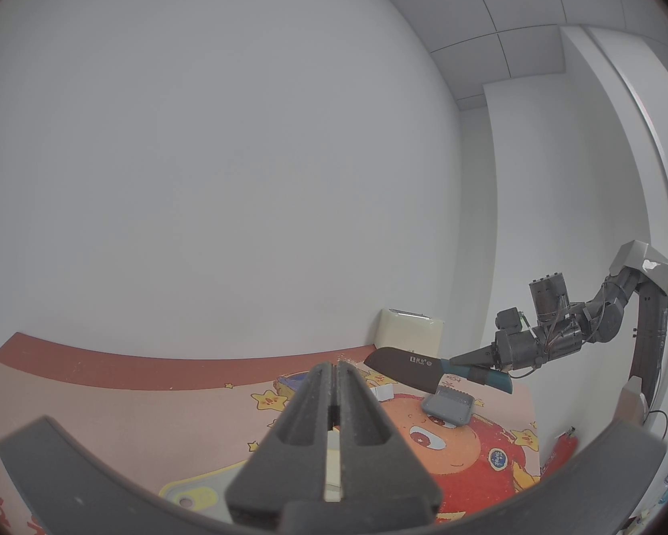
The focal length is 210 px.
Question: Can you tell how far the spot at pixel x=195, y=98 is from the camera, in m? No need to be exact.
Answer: That's 0.30 metres.

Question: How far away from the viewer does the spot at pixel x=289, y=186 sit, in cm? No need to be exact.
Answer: Roughly 49 centimetres from the viewpoint.

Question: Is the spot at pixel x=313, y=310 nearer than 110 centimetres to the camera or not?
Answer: yes

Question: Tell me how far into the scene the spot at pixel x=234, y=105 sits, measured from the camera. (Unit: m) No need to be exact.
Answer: About 0.36 metres from the camera.

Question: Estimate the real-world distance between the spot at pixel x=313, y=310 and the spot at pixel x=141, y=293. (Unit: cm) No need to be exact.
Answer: Straight line: 42 centimetres.

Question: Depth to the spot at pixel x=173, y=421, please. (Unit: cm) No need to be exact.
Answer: 20 centimetres from the camera.

